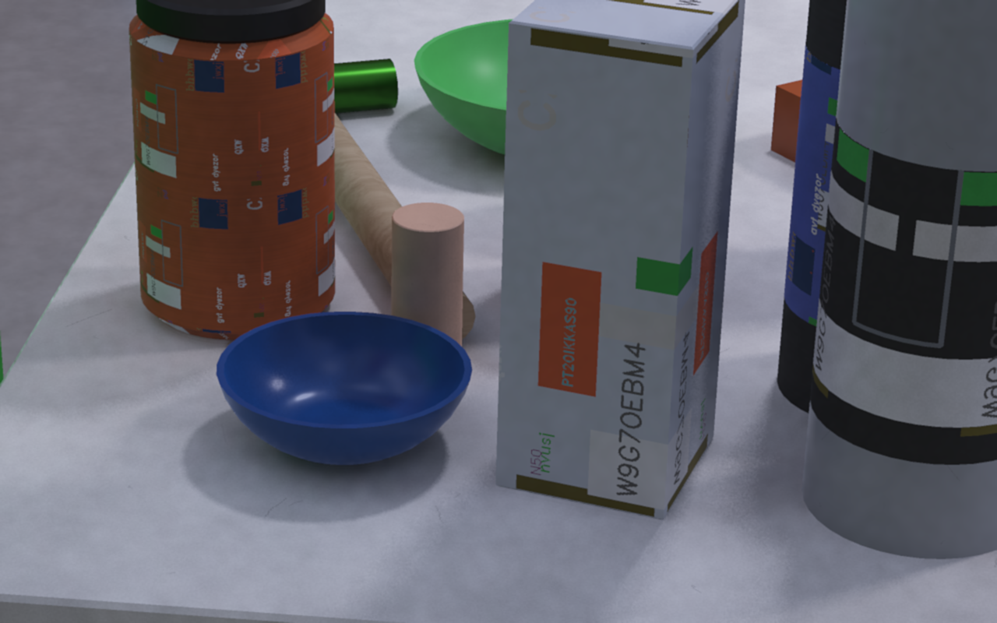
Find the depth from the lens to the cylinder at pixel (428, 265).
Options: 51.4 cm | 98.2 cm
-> 98.2 cm
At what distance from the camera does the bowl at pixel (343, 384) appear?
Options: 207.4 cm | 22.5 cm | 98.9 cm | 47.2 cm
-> 98.9 cm
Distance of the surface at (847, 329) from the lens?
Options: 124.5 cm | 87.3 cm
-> 87.3 cm
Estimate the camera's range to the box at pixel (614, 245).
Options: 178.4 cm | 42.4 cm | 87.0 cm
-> 87.0 cm
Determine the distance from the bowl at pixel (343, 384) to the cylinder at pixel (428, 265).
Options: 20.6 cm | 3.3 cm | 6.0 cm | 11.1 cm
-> 6.0 cm
